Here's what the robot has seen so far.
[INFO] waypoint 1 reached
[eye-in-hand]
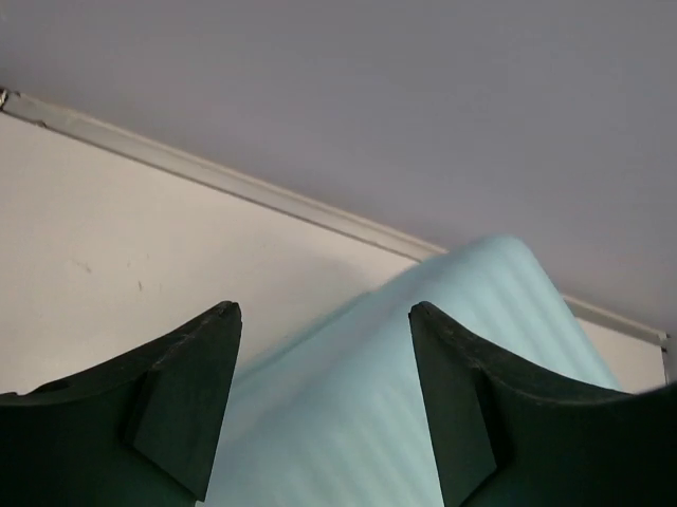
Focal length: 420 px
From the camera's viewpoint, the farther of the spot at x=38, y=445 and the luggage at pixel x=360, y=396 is the luggage at pixel x=360, y=396.
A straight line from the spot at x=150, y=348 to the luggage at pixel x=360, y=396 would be 18.1 cm long.
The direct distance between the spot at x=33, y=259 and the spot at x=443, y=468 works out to 44.6 cm.
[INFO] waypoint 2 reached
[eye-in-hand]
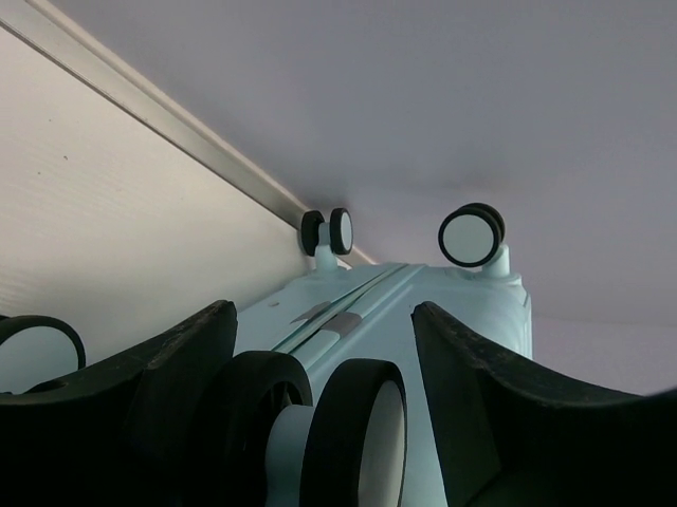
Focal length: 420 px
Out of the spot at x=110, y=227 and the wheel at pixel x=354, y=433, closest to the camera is the wheel at pixel x=354, y=433.
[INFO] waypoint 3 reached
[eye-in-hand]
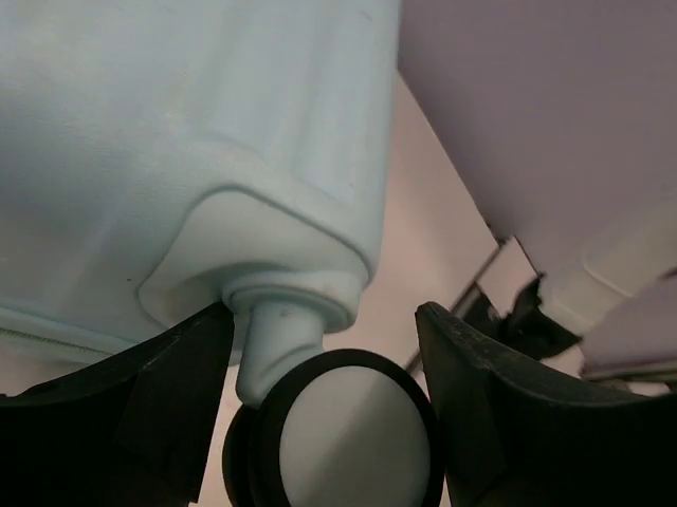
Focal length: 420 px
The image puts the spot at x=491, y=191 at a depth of 74.4 cm.
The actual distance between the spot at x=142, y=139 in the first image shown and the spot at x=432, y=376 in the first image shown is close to 47.0 cm.
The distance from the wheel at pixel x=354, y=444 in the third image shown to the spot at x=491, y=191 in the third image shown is 71.5 cm.
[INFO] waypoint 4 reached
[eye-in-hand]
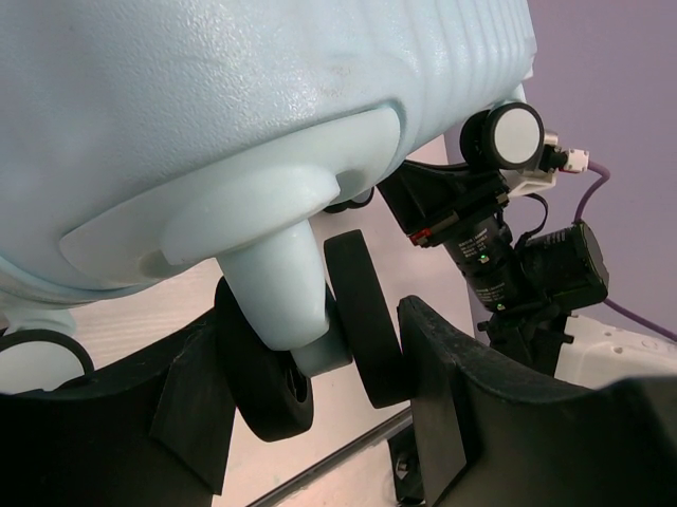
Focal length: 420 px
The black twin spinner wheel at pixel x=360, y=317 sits 11.3 cm from the camera.
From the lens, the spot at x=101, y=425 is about 6.1 cm away.
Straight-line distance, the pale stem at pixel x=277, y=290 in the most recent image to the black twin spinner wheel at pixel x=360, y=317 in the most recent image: 2.7 cm.
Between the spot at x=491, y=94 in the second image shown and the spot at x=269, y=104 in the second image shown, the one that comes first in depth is the spot at x=491, y=94 in the second image shown.
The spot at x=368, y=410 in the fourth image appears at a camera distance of 48.5 cm.
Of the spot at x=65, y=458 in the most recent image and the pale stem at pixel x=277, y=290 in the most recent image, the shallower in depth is the spot at x=65, y=458 in the most recent image.
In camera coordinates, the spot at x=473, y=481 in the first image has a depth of 8.2 cm.
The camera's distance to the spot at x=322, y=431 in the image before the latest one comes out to 10.1 cm.
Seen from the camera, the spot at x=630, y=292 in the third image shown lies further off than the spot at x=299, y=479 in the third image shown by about 28.5 cm.
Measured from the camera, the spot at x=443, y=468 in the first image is 10.5 cm away.
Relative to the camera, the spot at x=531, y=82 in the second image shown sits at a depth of 25.6 cm.
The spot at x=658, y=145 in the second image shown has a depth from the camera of 29.5 cm.
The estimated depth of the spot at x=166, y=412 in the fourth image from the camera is 8.3 cm.
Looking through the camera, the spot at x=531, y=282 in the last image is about 38.4 cm away.
